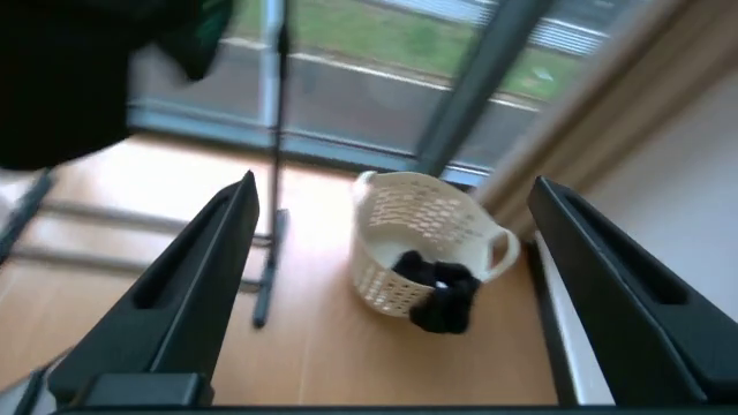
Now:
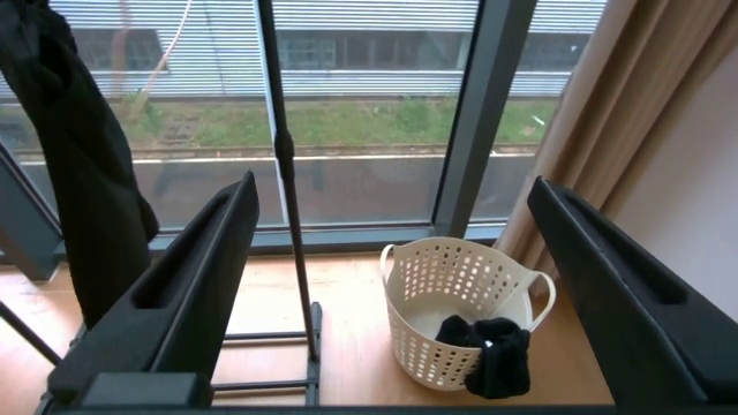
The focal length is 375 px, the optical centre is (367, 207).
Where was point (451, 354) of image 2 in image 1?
[403, 287]
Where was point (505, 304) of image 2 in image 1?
[465, 251]
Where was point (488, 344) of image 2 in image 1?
[440, 285]
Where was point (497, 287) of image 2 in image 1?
[461, 233]
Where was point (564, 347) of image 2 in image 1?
[505, 298]
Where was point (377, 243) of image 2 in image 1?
[356, 165]
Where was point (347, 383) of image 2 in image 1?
[299, 292]
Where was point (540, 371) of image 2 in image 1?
[478, 314]
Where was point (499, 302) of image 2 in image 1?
[460, 247]
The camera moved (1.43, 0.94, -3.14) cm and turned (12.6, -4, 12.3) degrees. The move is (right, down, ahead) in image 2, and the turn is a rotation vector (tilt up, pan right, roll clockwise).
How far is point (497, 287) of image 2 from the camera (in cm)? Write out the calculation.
Same point in image 1: (461, 233)
Lens distortion: small
Without the rotation = (461, 233) rotated by (-12.6, 4, -12.3) degrees = (506, 294)
Parallax in x = 506 - 497 = 9 px, too small to triangulate
Depth by eye: about 106.6 cm
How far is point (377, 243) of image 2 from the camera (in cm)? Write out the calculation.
Same point in image 1: (356, 165)
Lens distortion: small
Without the rotation = (356, 165) rotated by (-12.6, 4, -12.3) degrees = (382, 248)
Parallax in x = 382 - 377 = 5 px, too small to triangulate
Depth by eye: about 144.5 cm
